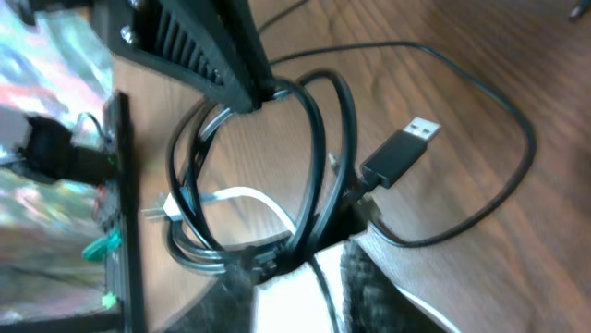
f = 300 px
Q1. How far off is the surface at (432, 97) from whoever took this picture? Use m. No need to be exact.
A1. 0.24 m

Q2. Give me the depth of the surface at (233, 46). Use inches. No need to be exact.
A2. 5 in

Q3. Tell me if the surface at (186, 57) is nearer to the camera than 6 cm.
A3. no

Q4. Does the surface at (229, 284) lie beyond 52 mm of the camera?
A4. yes

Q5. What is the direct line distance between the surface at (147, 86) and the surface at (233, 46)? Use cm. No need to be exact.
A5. 54 cm

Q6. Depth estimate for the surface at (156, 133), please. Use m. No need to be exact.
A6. 0.51 m

